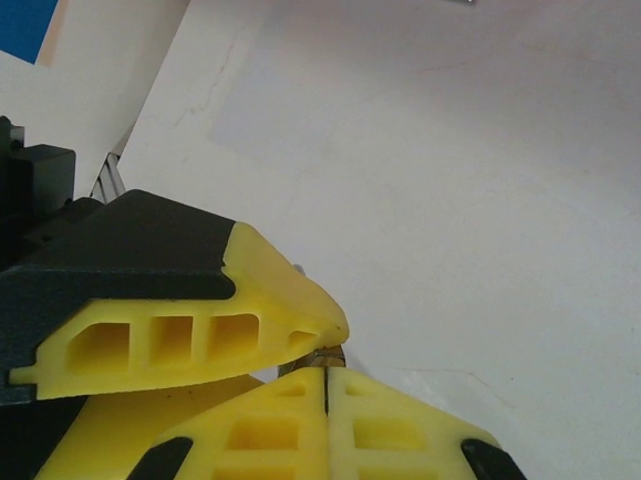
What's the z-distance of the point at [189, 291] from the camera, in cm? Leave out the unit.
7.9
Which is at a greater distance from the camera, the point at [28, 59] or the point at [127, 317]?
point at [28, 59]
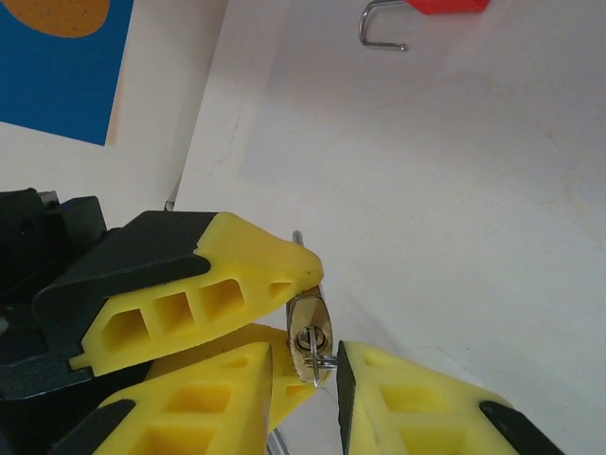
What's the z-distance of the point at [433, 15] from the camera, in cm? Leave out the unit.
21.8
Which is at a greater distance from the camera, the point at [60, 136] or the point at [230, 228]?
point at [60, 136]
